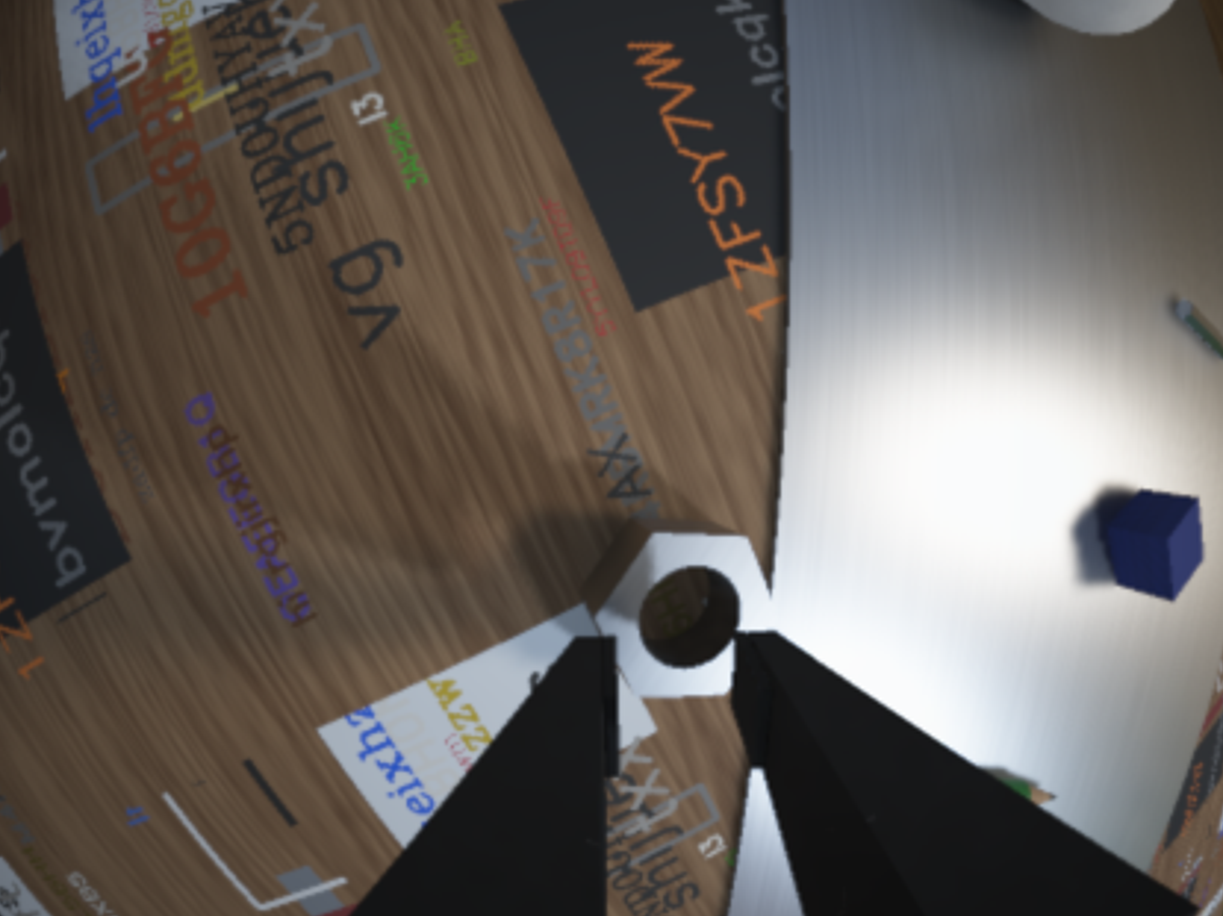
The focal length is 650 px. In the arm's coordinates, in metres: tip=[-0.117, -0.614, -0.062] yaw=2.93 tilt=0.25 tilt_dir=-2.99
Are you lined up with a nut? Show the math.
Nut: at (708, 634)
Spot straight below the gripper: (627, 614)
Offset right in the image ≈ 0.015 m
Offset up in the image ≈ -0.004 m
Image right, in the arm's axes = (cos(yaw), sin(yaw)) = (cos(2.93), sin(2.93)) = (-0.978, 0.210)
Image up, in the arm's axes = (-sin(yaw), cos(yaw)) = (-0.210, -0.978)
Move = offset right × image right + offset up × image up = 0.015 × (-0.978, 0.210) + (-0.004) × (-0.210, -0.978) = (-0.014, 0.007) m
Goal = tip + move = (-0.117, -0.614) + (-0.014, 0.007) = (-0.131, -0.607) m
Length of the move = √((-0.014)² + 0.007²) = 0.016 m
Lined up (within 0.02 m)? 0.016 < 0.02, so yes
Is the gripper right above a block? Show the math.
Block: at (1156, 543)
Spot straight below the gripper: (627, 614)
Offset right in the image ≈ 0.164 m
Offset up in the image ≈ 0.003 m
Image right, in the arm's axes = (cos(yaw), sin(yaw)) = (cos(2.93), sin(2.93)) = (-0.978, 0.210)
Image up, in the arm's axes = (-sin(yaw), cos(yaw)) = (-0.210, -0.978)
Move = offset right × image right + offset up × image up = 0.164 × (-0.978, 0.210) + 0.003 × (-0.210, -0.978) = (-0.161, 0.032) m
Goal = tip + move = (-0.117, -0.614) + (-0.161, 0.032) = (-0.278, -0.582) m
Length of the move = √((-0.161)² + 0.032²) = 0.164 m
Lined up (within 0.02 m)? 0.164 ≥ 0.02, so no
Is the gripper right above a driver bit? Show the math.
Driver bit: at (1203, 331)
Spot straight below the gripper: (627, 614)
Offset right in the image ≈ 0.230 m
Offset up in the image ≈ 0.076 m
Image right, in the arm's axes = (cos(yaw), sin(yaw)) = (cos(2.93), sin(2.93)) = (-0.978, 0.210)
Image up, in the arm's axes = (-sin(yaw), cos(yaw)) = (-0.210, -0.978)
Move = offset right × image right + offset up × image up = 0.230 × (-0.978, 0.210) + 0.076 × (-0.210, -0.978) = (-0.241, -0.026) m
Goal = tip + move = (-0.117, -0.614) + (-0.241, -0.026) = (-0.358, -0.640) m
Length of the move = √((-0.241)² + (-0.026)²) = 0.242 m
Lined up (within 0.02 m)? 0.242 ≥ 0.02, so no
